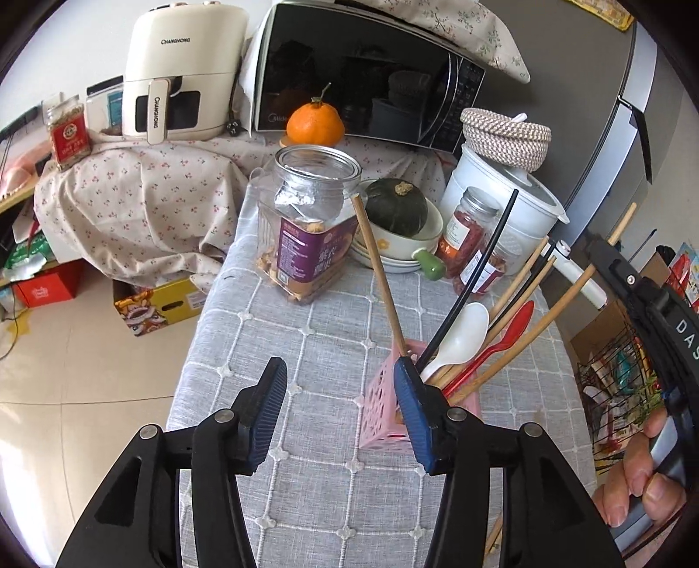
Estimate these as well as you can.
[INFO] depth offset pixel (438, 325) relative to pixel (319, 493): 164 mm
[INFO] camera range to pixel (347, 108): 410 mm
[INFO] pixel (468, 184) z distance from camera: 399 mm
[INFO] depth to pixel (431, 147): 526 mm
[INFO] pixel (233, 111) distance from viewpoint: 422 mm
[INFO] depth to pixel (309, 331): 308 mm
